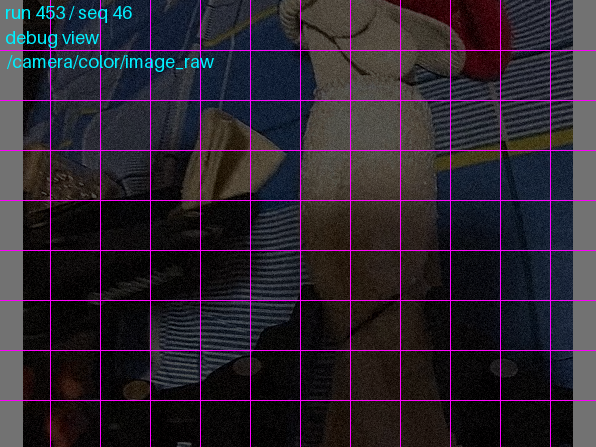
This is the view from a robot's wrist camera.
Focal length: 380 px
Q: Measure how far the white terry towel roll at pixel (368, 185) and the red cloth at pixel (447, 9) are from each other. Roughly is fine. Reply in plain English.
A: Straight-line distance, the white terry towel roll at pixel (368, 185) to the red cloth at pixel (447, 9): 10 centimetres.
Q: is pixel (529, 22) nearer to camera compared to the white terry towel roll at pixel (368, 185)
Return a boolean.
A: False
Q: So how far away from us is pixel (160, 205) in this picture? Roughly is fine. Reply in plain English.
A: The camera is separated from pixel (160, 205) by 22 centimetres.
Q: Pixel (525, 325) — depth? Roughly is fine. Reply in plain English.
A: The depth at pixel (525, 325) is 11 centimetres.
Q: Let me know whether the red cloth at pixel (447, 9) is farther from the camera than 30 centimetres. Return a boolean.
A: False
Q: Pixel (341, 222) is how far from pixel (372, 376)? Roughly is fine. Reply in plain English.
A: The vector from pixel (372, 376) to pixel (341, 222) has a length of 5 centimetres.
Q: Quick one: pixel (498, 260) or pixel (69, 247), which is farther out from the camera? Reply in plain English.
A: Ranking pixel (69, 247) and pixel (498, 260) by depth, the farther comes out as pixel (498, 260).
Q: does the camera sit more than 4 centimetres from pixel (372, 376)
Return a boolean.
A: True
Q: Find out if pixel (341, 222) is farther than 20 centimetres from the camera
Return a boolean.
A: False
